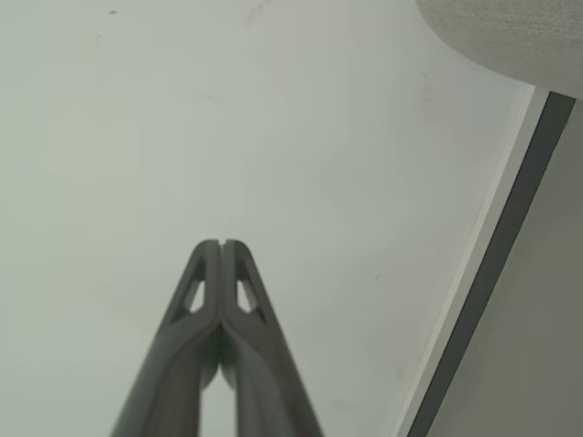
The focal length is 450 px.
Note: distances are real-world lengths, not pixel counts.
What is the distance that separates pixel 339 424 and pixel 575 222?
52.2 cm

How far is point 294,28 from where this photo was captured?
534 mm

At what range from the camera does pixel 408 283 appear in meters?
0.737

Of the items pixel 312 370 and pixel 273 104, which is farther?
pixel 312 370

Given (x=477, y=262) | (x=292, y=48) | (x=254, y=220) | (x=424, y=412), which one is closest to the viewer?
(x=292, y=48)

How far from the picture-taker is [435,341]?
31.37 inches

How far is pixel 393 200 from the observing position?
0.665 metres

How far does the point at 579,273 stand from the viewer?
2.056ft

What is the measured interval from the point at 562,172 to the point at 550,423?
0.343m

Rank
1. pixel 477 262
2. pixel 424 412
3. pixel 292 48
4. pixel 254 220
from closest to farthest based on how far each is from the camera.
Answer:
pixel 292 48
pixel 254 220
pixel 477 262
pixel 424 412

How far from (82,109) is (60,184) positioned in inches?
4.23

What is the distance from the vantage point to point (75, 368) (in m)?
0.688

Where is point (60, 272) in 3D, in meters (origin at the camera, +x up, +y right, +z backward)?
(-0.079, -0.340, -0.608)

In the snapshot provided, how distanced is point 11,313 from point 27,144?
0.908 ft

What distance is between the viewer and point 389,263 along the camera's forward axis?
0.712 m

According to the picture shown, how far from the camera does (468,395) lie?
80.8cm

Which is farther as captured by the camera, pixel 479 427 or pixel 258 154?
pixel 479 427

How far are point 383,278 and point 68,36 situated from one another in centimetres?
55.5

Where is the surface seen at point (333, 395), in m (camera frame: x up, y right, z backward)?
(-0.318, 0.070, -0.815)

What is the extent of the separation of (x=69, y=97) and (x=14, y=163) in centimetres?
11.7

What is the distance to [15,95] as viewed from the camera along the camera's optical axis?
49.6 cm

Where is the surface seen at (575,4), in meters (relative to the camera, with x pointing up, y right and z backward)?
(0.102, 0.134, -0.229)
